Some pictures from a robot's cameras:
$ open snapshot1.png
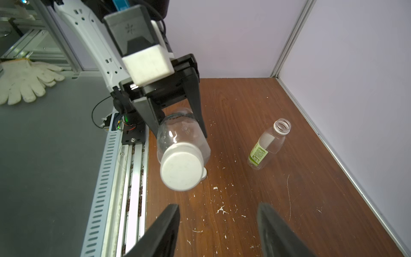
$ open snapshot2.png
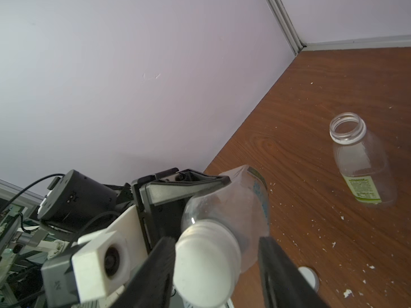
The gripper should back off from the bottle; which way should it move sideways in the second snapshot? left
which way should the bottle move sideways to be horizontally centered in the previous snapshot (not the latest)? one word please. left
